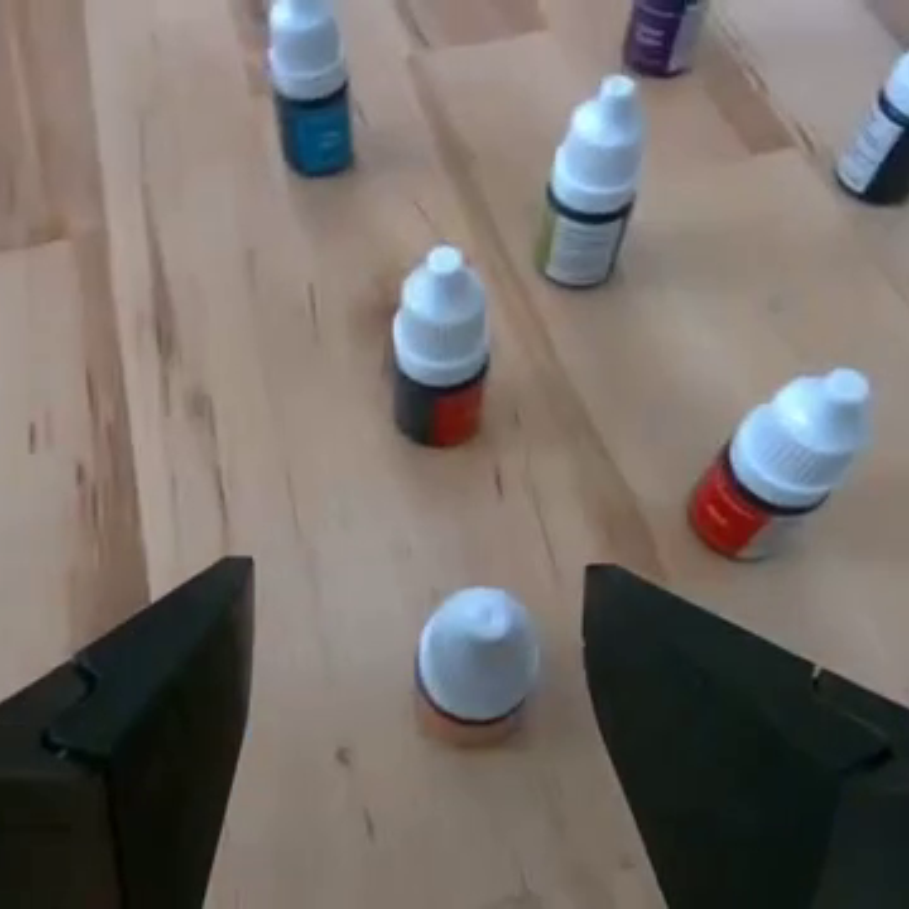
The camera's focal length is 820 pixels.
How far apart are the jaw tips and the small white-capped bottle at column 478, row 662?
1.2 centimetres
